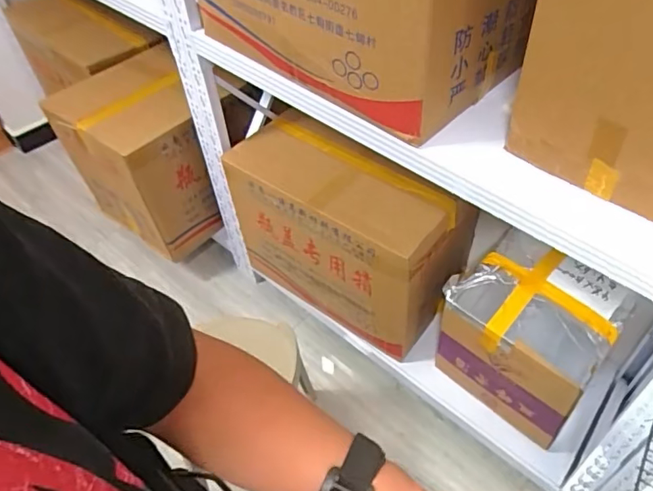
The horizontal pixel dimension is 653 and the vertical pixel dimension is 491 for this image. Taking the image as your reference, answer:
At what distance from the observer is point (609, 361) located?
1271mm

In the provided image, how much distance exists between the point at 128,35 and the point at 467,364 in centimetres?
144.1

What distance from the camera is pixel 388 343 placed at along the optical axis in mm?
1357

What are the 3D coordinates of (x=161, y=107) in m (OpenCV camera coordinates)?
(-0.431, -0.378, 1.444)

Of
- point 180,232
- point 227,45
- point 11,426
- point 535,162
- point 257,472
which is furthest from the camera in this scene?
point 180,232

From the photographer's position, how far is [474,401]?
1340mm

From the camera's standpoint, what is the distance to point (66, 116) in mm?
1558

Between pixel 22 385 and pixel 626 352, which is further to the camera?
pixel 626 352

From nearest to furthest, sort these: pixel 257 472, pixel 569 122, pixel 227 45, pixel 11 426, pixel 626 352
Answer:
pixel 11 426, pixel 257 472, pixel 569 122, pixel 227 45, pixel 626 352

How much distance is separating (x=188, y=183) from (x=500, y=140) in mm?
1023

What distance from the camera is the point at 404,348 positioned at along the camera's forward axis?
134.1cm

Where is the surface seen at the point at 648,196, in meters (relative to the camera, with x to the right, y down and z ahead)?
(0.466, -0.069, 0.669)

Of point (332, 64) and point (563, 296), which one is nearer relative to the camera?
point (332, 64)

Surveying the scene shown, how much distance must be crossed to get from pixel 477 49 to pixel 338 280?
2.274ft

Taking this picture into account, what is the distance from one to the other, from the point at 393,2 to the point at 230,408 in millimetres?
561

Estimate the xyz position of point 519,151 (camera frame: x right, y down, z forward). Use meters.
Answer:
(0.322, -0.155, 0.797)

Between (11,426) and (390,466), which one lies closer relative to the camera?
(11,426)

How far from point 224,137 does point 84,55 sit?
71.0cm

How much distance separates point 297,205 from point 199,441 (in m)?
0.880

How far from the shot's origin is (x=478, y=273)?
1.170 m

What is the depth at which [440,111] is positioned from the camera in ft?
2.699

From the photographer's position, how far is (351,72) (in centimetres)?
80.9

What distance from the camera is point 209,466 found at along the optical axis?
1.291 feet
